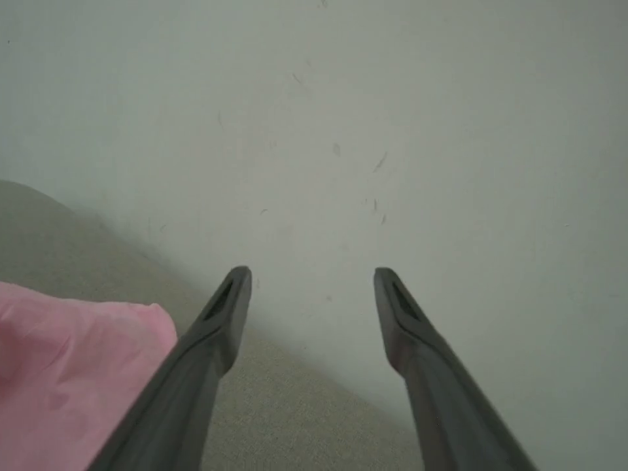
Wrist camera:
Input: Along the viewing direction, how far away is the garment located at [48, 366] in metres?
Output: approximately 0.240 meters
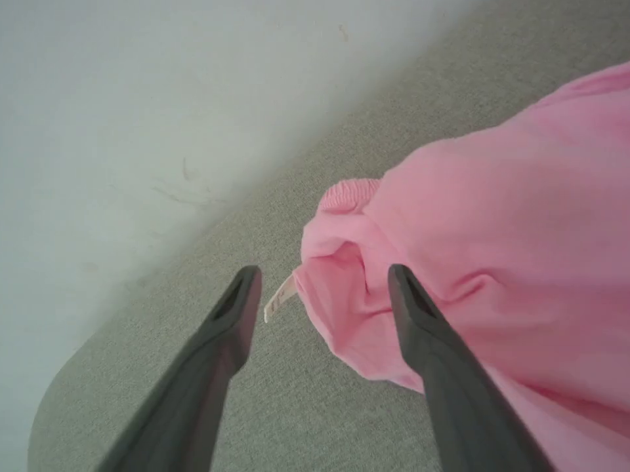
Input: Along the viewing direction, how far away is the small white care label located at [278, 300] in metres?
Output: approximately 0.227 meters
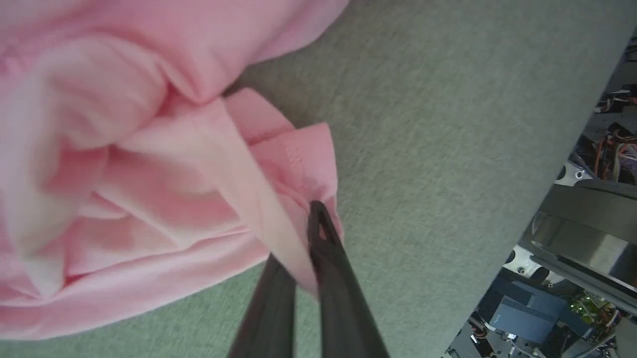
Input: Along the viewing direction, how far away is the spot at [352, 212] in metres?
Output: approximately 0.120 meters
